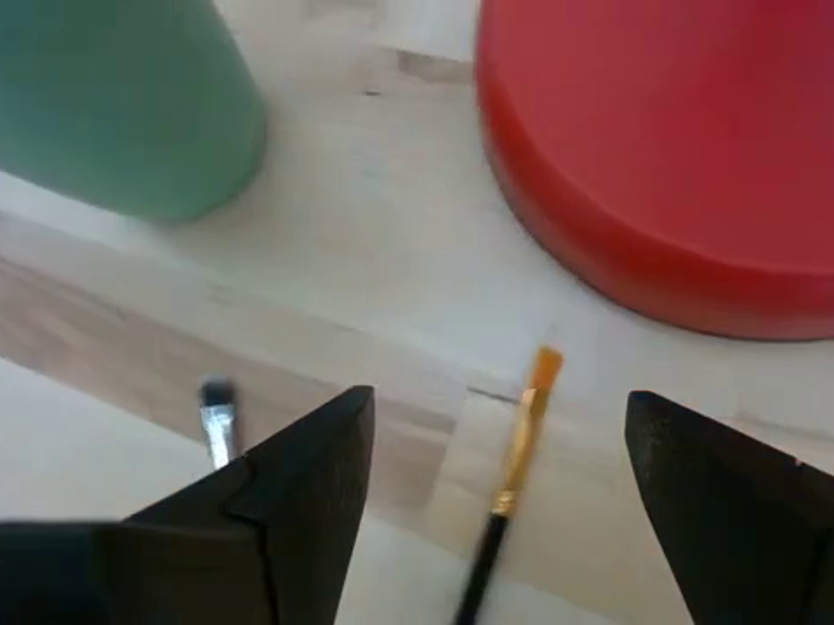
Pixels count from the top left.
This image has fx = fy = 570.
1. Camera's view: is rightward or leftward the way to push the green cup near (x=86, y=92) so it ends up touching the thin brush near (x=548, y=361)?
(A) rightward
(B) leftward
A
2. If a plate must go to the left of both the thin brush near (x=548, y=361) and the green cup near (x=86, y=92) in the image, which one must it go beside, the green cup near (x=86, y=92) or the thin brush near (x=548, y=361)?
(A) the green cup
(B) the thin brush
A
3. Reading the picture downward from its upper edge, which comes last, the green cup near (x=86, y=92) or the thin brush near (x=548, y=361)?
(A) the green cup
(B) the thin brush
B
